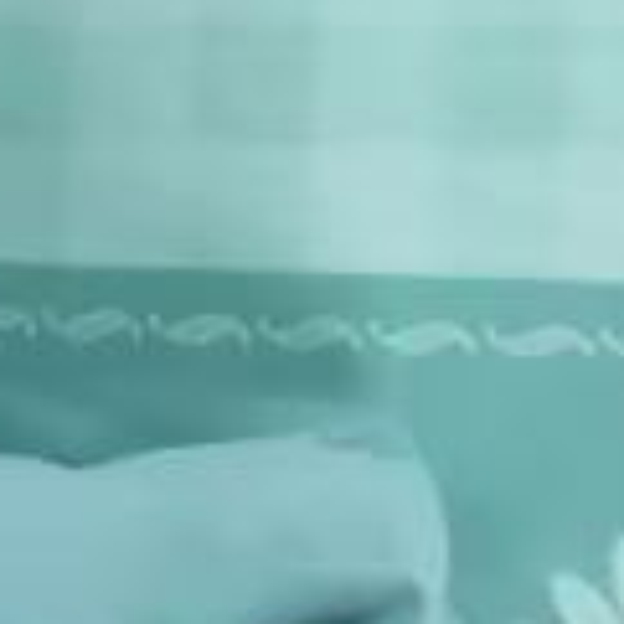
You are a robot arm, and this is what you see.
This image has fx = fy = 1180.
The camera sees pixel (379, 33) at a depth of 0.405 meters.
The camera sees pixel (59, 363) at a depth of 0.393 meters.
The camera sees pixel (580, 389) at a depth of 0.387 meters.
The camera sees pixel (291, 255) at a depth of 0.398 meters.
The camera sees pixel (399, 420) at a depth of 0.388 meters.
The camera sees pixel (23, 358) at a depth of 0.393 meters.
